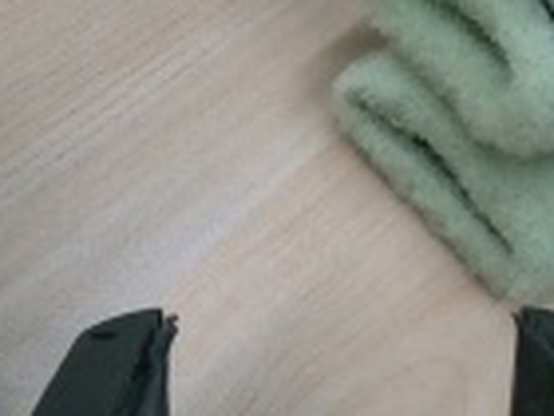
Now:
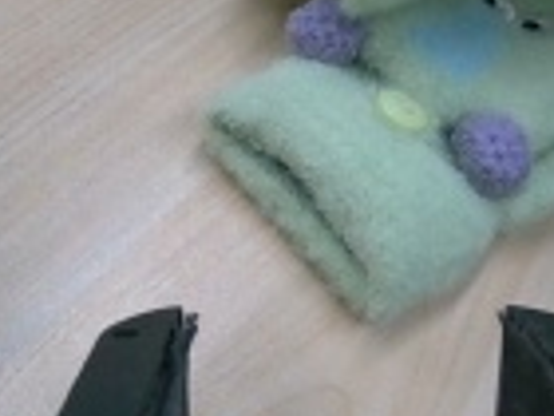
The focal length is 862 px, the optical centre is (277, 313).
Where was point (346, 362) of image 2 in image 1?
[461, 336]
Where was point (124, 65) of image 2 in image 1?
[242, 31]
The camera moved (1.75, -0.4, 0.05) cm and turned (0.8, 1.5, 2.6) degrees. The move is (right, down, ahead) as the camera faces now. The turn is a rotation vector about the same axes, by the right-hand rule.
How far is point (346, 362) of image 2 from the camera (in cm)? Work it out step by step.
In image 1: (461, 336)
Lens distortion: small
Corrected for the turn = (461, 336) rotated by (-0.8, -1.5, -2.6) degrees = (439, 340)
Disparity in x = 439 − 346 = 93 px
Pixels from centre = 439 − 277 = 162 px
Depth = (focal length × move right − pixels from centre × move ahead) / disparity = (862 × 1.75 − 162 × 0.05) / 93 = (1508.5 − 8.1) / 93 = 1500.4 / 93 = 16.1 cm
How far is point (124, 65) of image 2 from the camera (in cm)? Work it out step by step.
In image 1: (242, 31)
Lens distortion: small
Corrected for the turn = (242, 31) rotated by (-0.8, -1.5, -2.6) degrees = (207, 46)
Disparity in x = 207 − 124 = 83 px
Pixels from centre = 207 − 277 = -70 px
Depth = (focal length × move right − pixels from centre × move ahead) / disparity = (862 × 1.75 − (-70) × 0.05) / 83 = (1508.5 − (-3.5)) / 83 = 1512 / 83 = 18.2 cm
